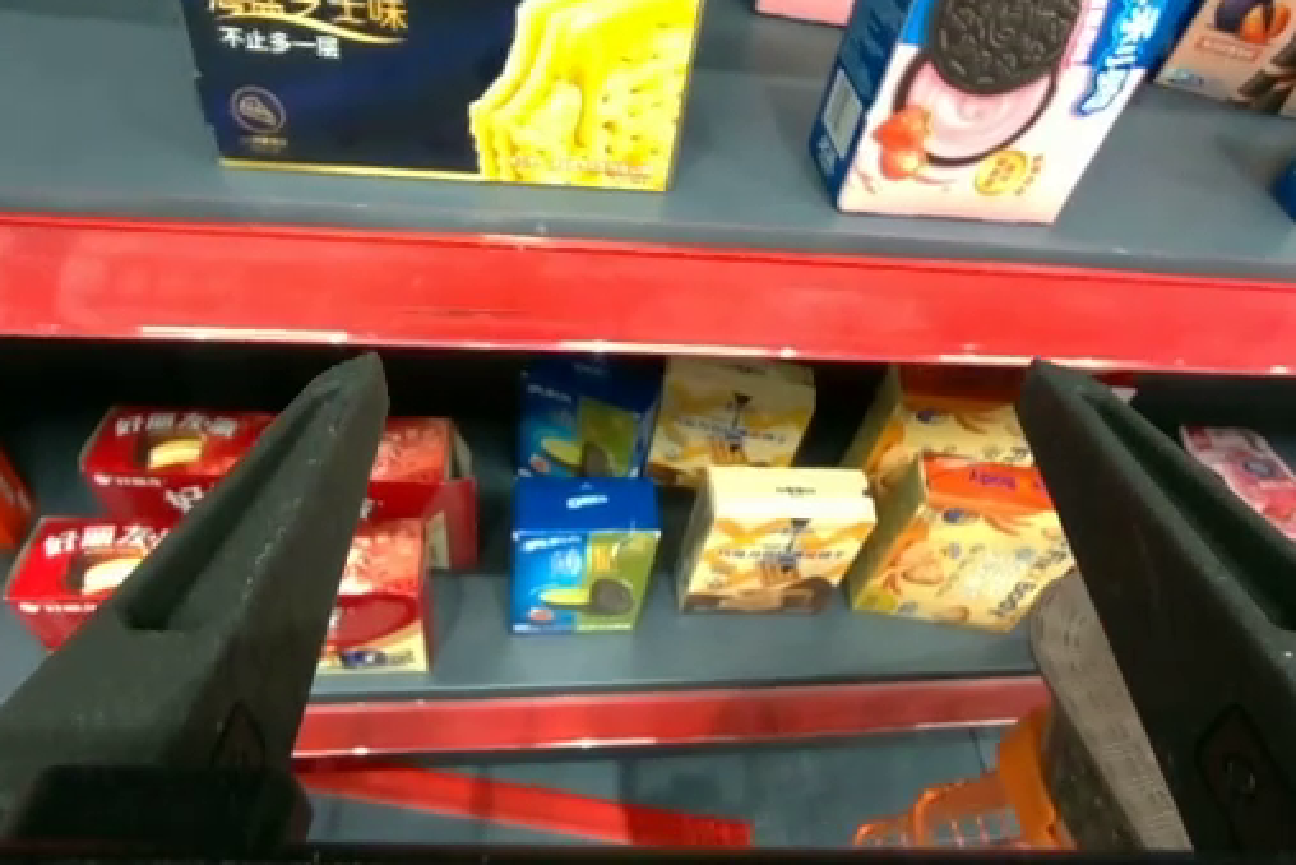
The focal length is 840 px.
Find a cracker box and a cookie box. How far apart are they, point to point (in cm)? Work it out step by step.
Cracker box: pixel (434, 62), depth ≈ 24.6 cm
Cookie box: pixel (996, 72), depth ≈ 26.8 cm
Gap across the image ≈ 17.6 cm
Depth gap = 26.8 - 24.6 = 2.2 cm
Total distance = √(gap across the image² + depth gap²) = √(17.6² + 2.2²) = 17.7 cm
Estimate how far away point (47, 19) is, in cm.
30.9
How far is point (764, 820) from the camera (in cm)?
89.8
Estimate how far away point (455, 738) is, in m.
0.566
